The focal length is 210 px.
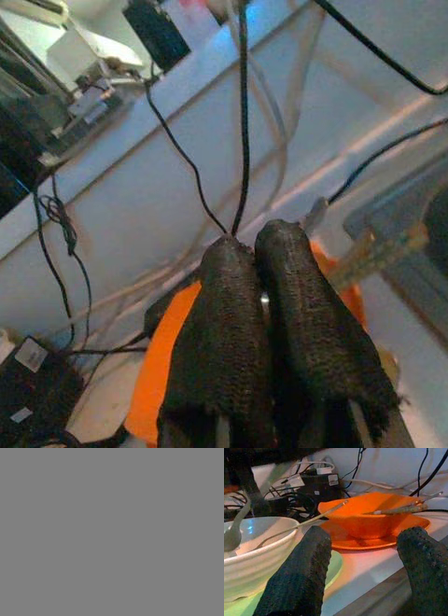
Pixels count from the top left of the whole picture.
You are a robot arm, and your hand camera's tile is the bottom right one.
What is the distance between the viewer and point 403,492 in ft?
1.618

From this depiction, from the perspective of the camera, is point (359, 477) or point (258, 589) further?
point (359, 477)

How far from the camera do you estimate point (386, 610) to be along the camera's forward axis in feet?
0.665

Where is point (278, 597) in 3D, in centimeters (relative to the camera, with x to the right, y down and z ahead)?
(-1.7, 1.9, 6.3)

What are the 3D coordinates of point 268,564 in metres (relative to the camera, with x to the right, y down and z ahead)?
(-0.063, 0.030, 0.201)

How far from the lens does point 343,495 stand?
0.665m

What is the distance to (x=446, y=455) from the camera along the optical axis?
0.342 meters

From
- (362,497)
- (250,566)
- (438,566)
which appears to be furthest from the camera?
(362,497)

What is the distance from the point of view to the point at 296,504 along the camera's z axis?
55.6cm

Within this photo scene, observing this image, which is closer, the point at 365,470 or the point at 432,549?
the point at 432,549

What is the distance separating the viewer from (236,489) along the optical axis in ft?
0.635

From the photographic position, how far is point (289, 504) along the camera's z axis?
543mm

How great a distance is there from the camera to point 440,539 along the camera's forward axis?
0.328 meters

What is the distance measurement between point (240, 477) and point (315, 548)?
0.133 m

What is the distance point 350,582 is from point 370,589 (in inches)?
1.16

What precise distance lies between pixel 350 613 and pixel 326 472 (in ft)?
1.706

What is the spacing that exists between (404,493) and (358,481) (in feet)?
0.565
